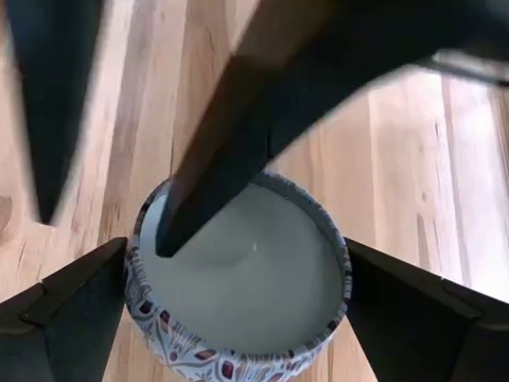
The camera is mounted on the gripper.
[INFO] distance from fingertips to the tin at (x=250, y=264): 17 mm
